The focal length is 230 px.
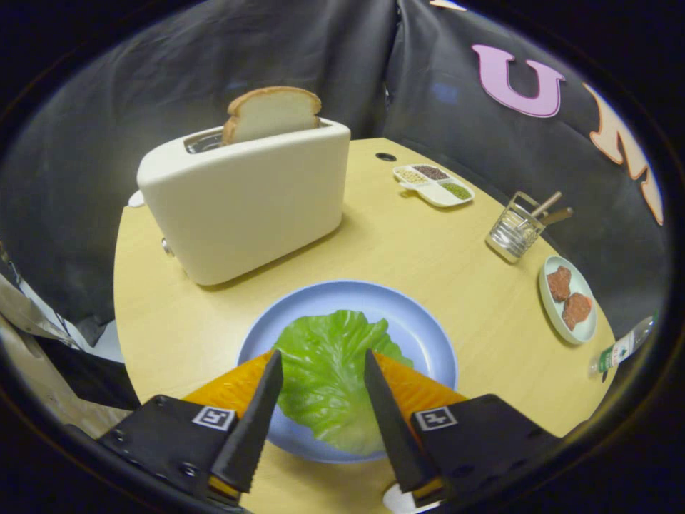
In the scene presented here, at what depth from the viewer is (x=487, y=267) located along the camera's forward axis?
31.5cm

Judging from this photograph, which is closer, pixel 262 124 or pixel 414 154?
pixel 262 124

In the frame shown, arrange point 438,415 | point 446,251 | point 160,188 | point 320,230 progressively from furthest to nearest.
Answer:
point 446,251
point 320,230
point 160,188
point 438,415

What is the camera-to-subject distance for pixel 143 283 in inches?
8.99

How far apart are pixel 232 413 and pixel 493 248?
418mm

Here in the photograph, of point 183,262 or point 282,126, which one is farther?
point 183,262

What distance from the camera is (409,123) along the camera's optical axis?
0.657m

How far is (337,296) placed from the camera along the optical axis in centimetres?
23.3

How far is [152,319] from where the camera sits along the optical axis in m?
0.199

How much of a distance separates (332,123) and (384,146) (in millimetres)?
479

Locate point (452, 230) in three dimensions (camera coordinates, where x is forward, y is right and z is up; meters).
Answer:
(0.365, 0.188, 0.054)

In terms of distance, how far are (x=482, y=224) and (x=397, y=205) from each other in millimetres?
178

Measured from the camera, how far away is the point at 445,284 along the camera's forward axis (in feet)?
0.936

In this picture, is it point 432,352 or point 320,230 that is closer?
point 432,352

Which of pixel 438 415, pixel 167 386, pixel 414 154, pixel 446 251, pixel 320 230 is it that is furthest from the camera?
pixel 414 154

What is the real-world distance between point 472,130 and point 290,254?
0.658m

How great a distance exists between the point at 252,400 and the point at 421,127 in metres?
0.856

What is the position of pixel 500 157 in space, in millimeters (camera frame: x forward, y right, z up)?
(487, 447, 326)

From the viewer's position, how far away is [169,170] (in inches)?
4.82

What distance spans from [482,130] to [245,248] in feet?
2.289

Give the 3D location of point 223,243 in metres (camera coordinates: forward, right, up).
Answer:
(0.202, -0.113, 0.015)

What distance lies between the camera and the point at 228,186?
0.529 feet

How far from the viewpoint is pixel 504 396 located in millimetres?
176
